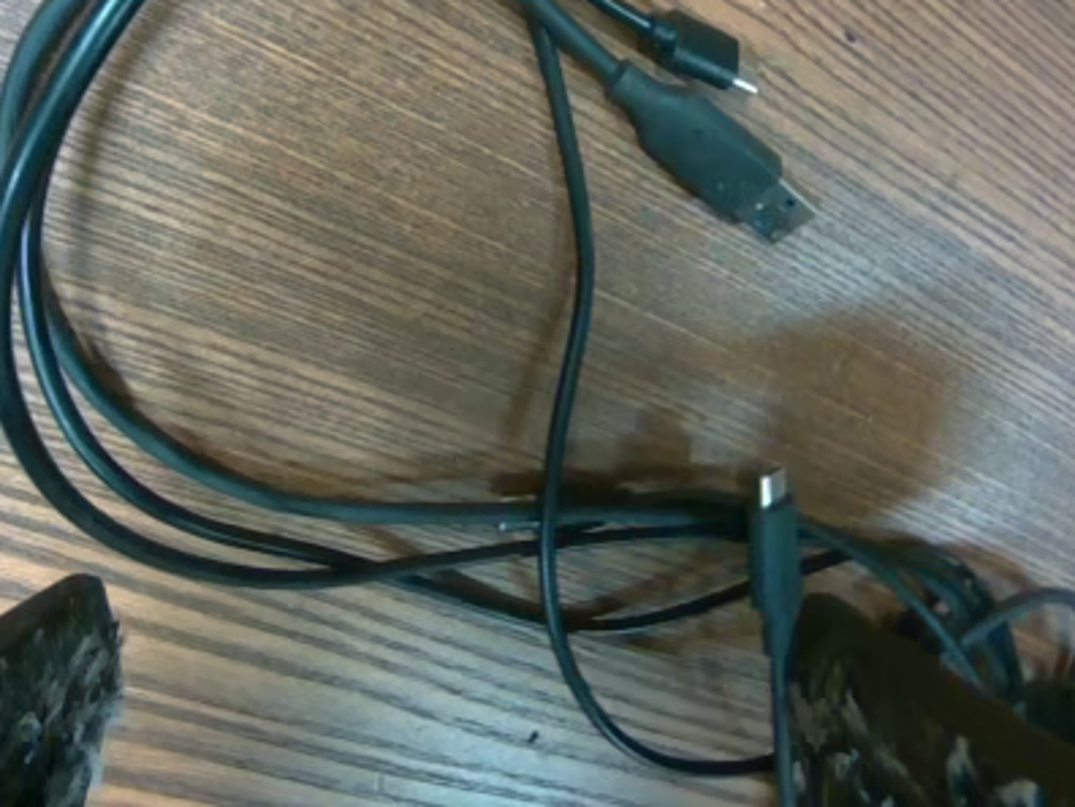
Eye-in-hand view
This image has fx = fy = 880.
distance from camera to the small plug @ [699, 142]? Approximately 16.9 centimetres
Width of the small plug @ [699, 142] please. Approximately 1.5 centimetres
